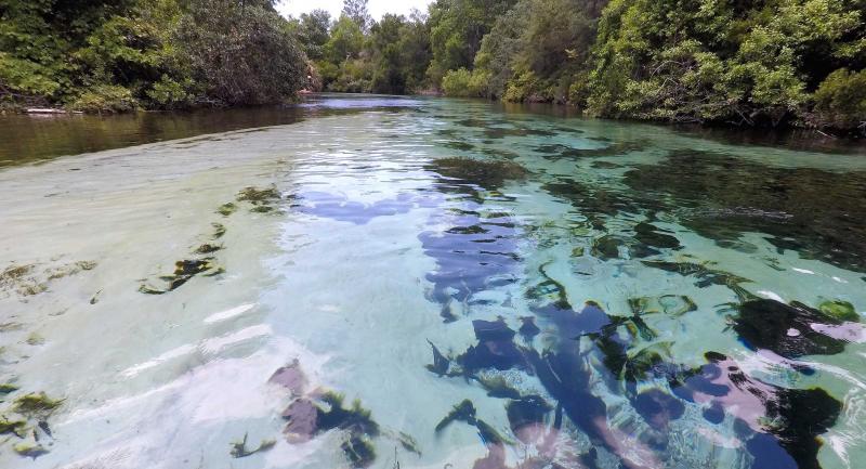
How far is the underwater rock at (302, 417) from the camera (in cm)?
155.9
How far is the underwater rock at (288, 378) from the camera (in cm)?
177.7
